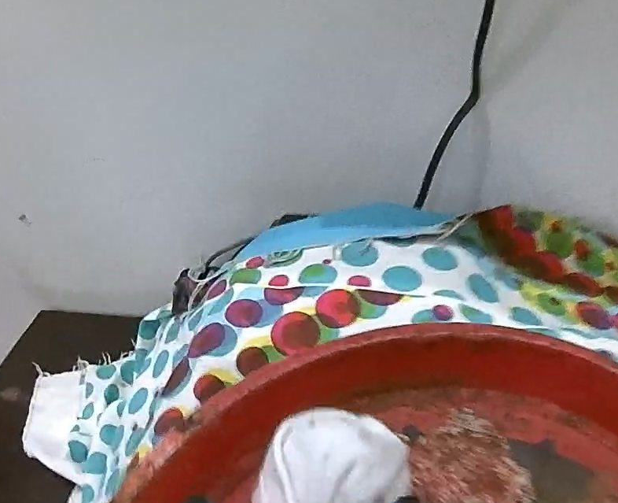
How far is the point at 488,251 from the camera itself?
339 mm

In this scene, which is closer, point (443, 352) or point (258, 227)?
point (443, 352)

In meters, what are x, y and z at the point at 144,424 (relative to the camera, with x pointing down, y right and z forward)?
(0.120, -0.120, 0.316)

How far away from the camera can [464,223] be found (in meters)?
0.335

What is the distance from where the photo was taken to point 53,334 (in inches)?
21.49

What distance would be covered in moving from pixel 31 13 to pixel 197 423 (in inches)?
16.07

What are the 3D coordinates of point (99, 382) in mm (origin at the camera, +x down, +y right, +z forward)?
(130, -223, 464)

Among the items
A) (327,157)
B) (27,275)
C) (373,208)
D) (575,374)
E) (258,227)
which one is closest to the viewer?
(575,374)

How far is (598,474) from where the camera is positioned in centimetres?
19.8

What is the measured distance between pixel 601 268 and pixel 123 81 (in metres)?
0.426

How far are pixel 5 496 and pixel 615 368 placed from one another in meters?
0.511

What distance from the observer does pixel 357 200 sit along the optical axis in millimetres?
410

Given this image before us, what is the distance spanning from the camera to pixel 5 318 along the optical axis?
651 millimetres

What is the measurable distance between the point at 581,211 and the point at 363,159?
0.185 m

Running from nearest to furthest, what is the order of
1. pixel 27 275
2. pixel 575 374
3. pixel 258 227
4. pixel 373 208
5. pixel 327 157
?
pixel 575 374
pixel 373 208
pixel 327 157
pixel 258 227
pixel 27 275

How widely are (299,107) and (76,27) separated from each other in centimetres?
21.6

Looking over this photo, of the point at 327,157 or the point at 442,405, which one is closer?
the point at 442,405

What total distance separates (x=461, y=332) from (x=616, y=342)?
0.114 meters

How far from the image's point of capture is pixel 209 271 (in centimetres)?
37.5

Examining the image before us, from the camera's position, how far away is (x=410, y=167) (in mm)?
381

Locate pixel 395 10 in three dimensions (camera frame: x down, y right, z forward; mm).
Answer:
(-177, 60, 315)

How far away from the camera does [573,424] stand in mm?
224

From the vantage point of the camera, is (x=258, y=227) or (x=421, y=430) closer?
(x=421, y=430)
